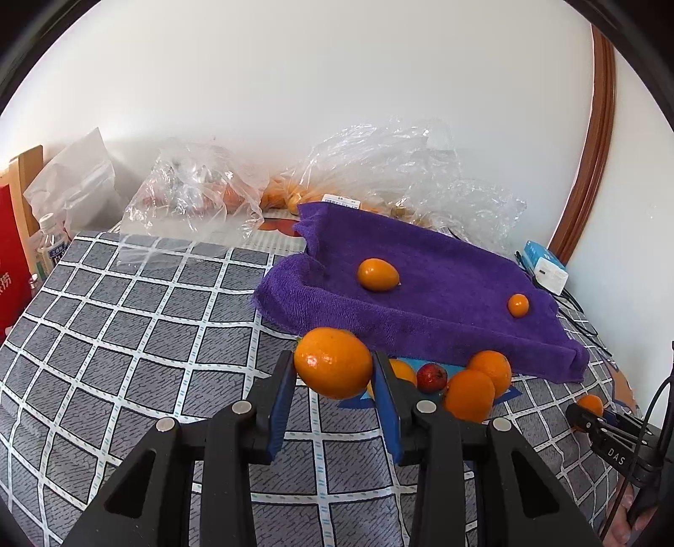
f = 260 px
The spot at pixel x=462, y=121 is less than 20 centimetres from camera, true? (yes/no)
No.

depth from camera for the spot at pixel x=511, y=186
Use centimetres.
About 44.8 centimetres.

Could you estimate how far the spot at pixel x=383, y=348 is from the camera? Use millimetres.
About 190 millimetres.

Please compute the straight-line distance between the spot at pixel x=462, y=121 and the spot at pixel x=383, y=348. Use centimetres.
About 46.7 centimetres.

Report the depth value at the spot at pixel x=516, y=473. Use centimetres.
About 4.6 centimetres.

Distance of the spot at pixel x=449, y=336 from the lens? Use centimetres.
About 18.5 centimetres.

